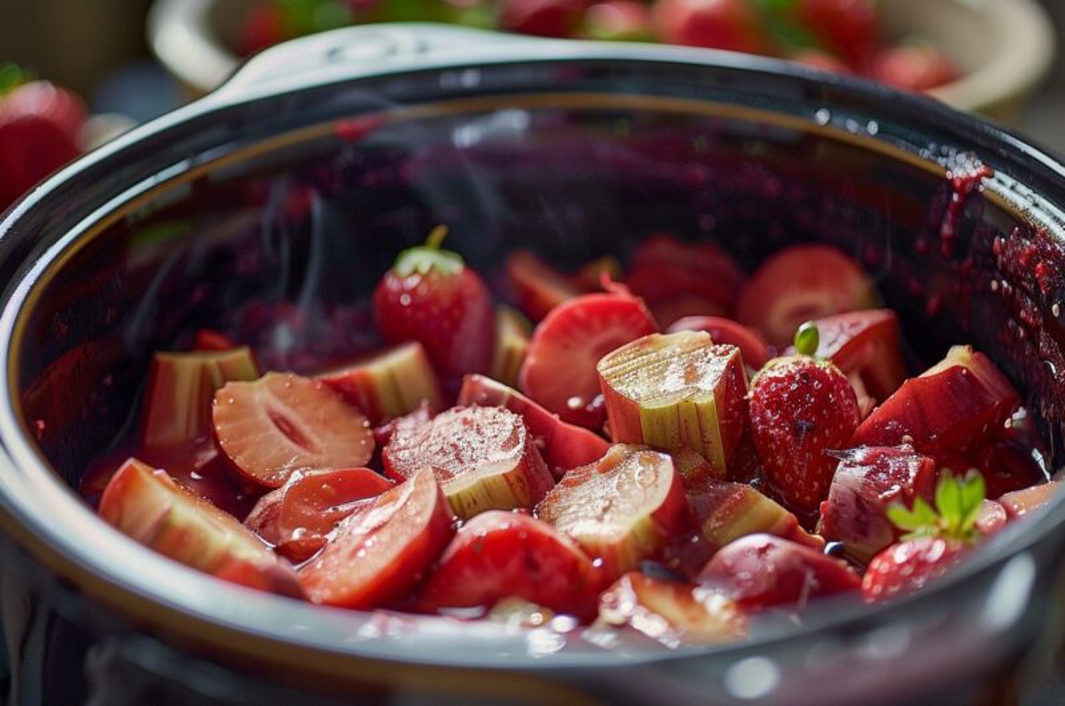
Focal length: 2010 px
Okay, the spot at column 1003, row 155 versus the fruit chunk located at column 189, row 530: which one's closer to the camera?

fruit chunk located at column 189, row 530

How far back from the lens is the whole strawberry located at column 802, row 425? In centimetres, please. A rough figure will do. Just the number.

41

i need the depth for the spot at column 706, row 462
In centimetres, please. A rough figure will do. Just the number.

41

Could you estimate how far the spot at column 735, row 393 is from the camera? In centimetres, please. A rough figure will do. Just the number.

42

What's the camera depth reading for the spot at column 88, row 432? In centimetres, please. A rough figure will do. Just the number.

43

Estimate the true distance between the whole strawberry located at column 802, row 425 and the fruit chunk located at column 189, row 530. In centimetres, please. A rough figure will do. Just the number.

13

Distance between the spot at column 88, row 432 and the spot at column 1003, row 155 please
In centimetres, please. A rough figure will do. Just the number.

21

